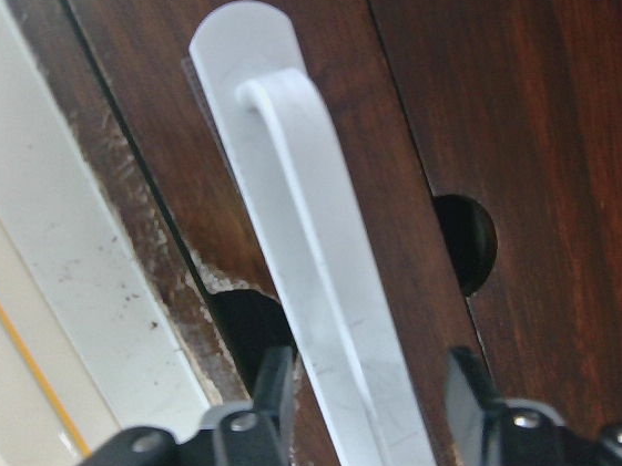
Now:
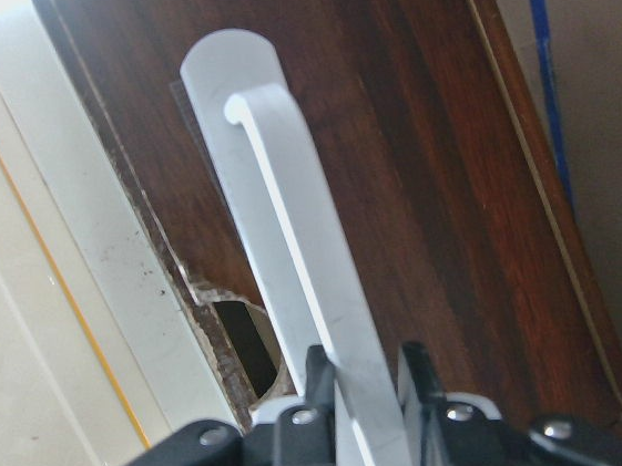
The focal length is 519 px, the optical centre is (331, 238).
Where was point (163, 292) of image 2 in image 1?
[154, 325]
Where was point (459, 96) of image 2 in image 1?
[588, 46]
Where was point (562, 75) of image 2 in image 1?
out of view
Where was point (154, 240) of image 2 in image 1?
[141, 254]
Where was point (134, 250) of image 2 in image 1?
[111, 265]
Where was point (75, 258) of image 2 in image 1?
[20, 277]
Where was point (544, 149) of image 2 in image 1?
out of view
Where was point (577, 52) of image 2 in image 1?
out of view
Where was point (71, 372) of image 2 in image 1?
[20, 439]
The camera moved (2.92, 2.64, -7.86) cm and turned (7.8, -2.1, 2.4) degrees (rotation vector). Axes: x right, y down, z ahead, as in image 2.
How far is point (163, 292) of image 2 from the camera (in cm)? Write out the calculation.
Same point in image 1: (154, 325)
Lens distortion: small
Corrected for the turn = (154, 325) rotated by (-7.8, 2.1, -2.4) degrees = (175, 406)
Parallax in y = 406 - 292 = 114 px
Pixels from centre = 406 - 238 = 168 px
Depth = (focal length * move down - pixels from centre * move ahead) / parallax = (519 * 2.64 - 168 * (-7.86)) / 114 = (1370.16 - (-1320.48)) / 114 = 2690.64 / 114 = 23.6 cm
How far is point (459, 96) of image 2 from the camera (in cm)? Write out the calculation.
Same point in image 1: (588, 46)
Lens distortion: small
Corrected for the turn = (588, 46) rotated by (-7.8, 2.1, -2.4) degrees = (594, 110)
Parallax in x = 594 - 459 = 135 px
Pixels from centre = 594 - 331 = 263 px
Depth = (focal length * move right - pixels from centre * move ahead) / parallax = (519 * 2.92 - 263 * (-7.86)) / 135 = (1515.48 - (-2067.18)) / 135 = 3582.66 / 135 = 26.5 cm
